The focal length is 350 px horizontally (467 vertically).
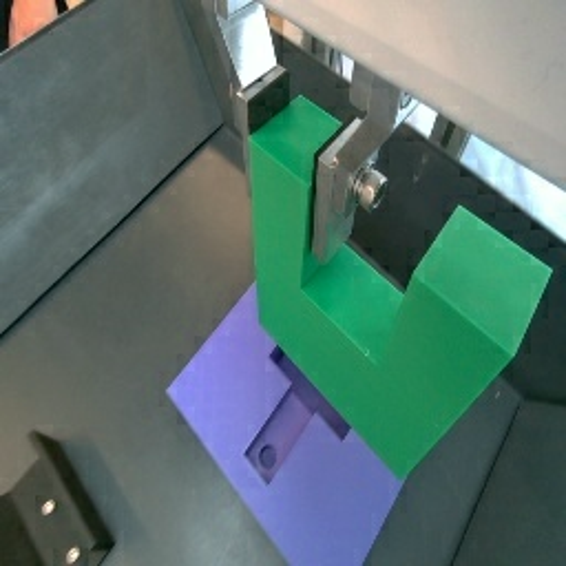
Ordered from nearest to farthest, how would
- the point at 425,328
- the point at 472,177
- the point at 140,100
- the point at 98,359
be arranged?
the point at 425,328 → the point at 472,177 → the point at 98,359 → the point at 140,100

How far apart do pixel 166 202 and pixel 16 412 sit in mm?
288

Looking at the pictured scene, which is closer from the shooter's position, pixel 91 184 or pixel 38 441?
pixel 38 441

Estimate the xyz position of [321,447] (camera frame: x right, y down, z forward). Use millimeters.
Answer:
(46, 127, 351)

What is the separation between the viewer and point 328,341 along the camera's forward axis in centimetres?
16.0

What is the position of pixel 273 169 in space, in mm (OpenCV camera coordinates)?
(-1, -32, 131)

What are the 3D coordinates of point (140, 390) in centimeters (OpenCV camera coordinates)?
(-17.1, 10.1, 43.1)

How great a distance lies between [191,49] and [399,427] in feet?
1.857

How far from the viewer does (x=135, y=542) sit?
1.211ft

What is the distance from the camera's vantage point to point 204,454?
402 mm

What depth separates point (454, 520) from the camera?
14.61 inches

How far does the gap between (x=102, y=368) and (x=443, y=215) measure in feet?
1.460

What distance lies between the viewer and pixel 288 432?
377mm

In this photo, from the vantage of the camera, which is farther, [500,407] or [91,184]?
[91,184]

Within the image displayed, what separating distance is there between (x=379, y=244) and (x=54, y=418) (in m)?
0.457

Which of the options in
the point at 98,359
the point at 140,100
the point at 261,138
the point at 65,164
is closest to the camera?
the point at 261,138

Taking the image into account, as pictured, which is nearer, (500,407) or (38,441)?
(38,441)

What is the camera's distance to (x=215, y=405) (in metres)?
0.368

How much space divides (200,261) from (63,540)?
29.1 centimetres

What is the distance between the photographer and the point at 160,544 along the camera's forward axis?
1.206ft

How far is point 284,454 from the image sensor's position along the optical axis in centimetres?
36.9

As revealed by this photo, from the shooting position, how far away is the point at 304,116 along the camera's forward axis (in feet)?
0.451

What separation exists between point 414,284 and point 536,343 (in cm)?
36.1
